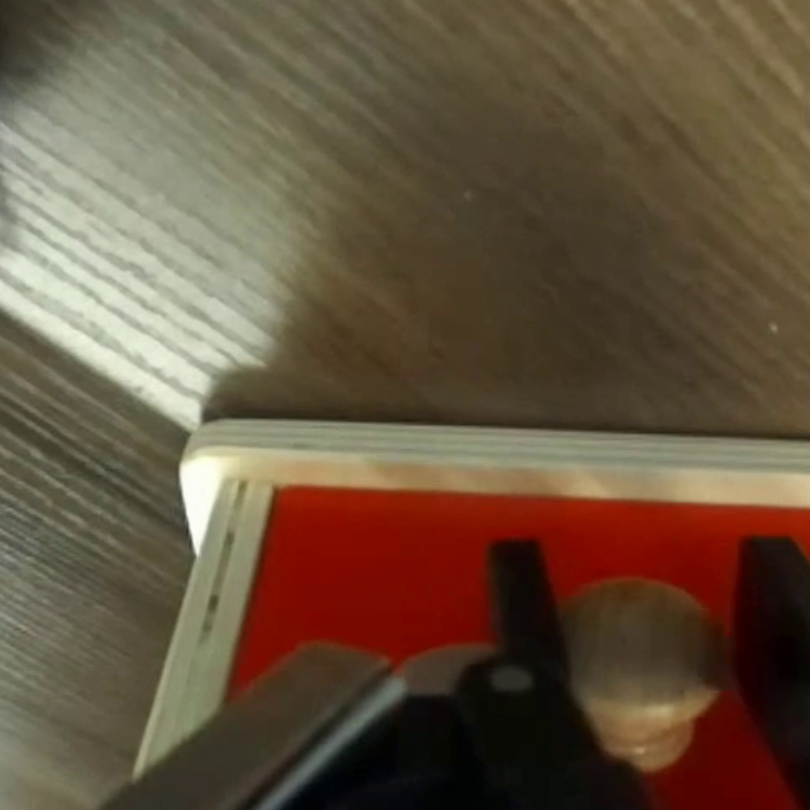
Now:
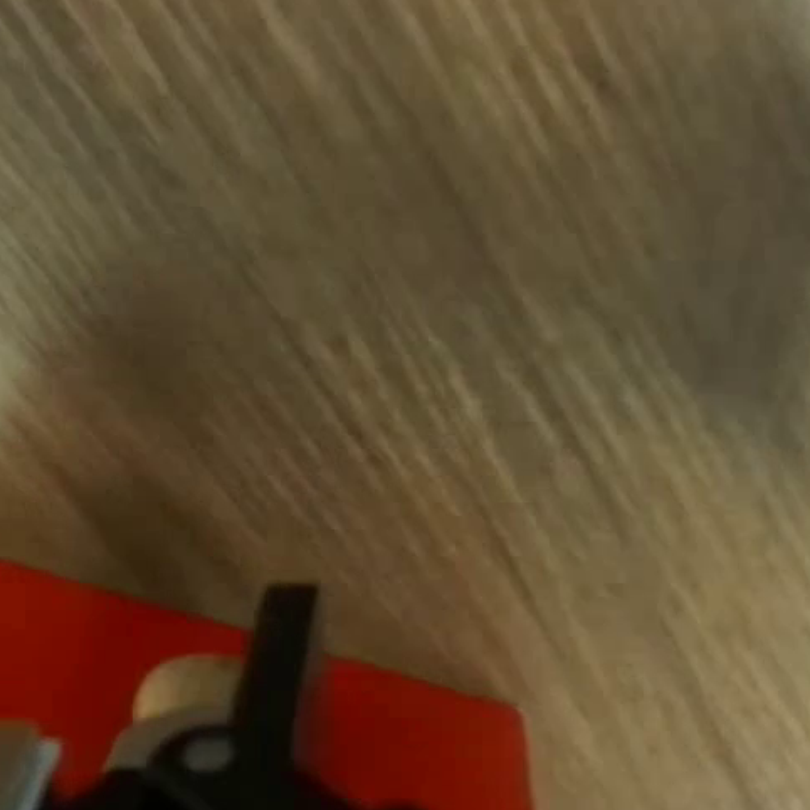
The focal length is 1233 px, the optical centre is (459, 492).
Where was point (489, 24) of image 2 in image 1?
out of view
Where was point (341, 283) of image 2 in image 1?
out of view
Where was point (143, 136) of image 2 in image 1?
out of view
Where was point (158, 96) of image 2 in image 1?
out of view
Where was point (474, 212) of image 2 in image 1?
out of view
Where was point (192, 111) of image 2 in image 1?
out of view
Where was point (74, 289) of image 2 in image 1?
out of view
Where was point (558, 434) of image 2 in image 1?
out of view
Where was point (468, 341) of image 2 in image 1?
out of view
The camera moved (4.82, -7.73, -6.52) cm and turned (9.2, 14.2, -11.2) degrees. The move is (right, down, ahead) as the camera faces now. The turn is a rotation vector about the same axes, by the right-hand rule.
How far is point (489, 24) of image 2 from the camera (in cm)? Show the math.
In image 1: out of view, so can't triangulate
Depth ≈ 16.3 cm
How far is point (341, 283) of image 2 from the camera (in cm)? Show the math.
In image 1: out of view, so can't triangulate
Depth ≈ 18.3 cm
